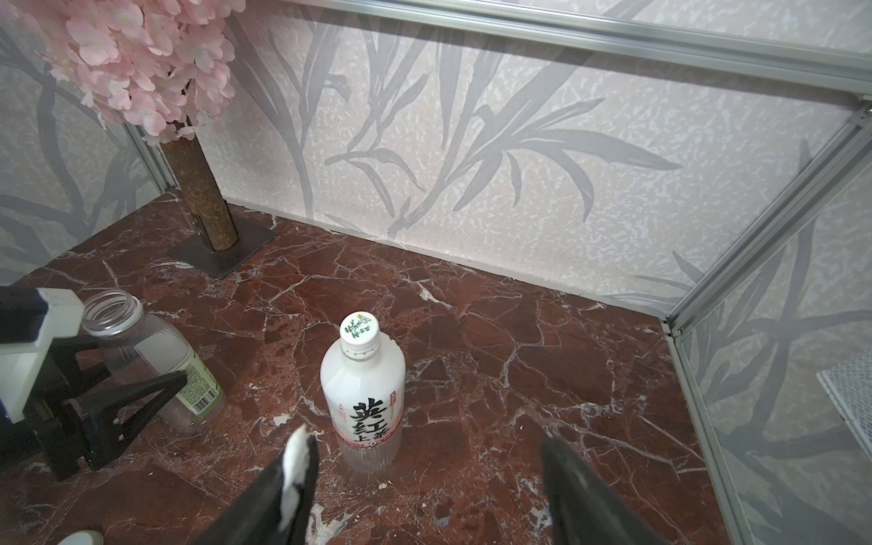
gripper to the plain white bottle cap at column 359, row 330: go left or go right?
Left.
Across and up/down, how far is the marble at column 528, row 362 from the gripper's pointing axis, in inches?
Right by 6.4 inches, down by 9.9 inches.
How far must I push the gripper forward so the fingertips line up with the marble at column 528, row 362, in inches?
Roughly 12.8 inches.
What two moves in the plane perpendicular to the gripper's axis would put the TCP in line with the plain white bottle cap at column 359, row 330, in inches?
Left by 2.1 inches, down by 2.1 inches.
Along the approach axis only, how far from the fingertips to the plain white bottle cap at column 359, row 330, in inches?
Roughly 5.1 inches.
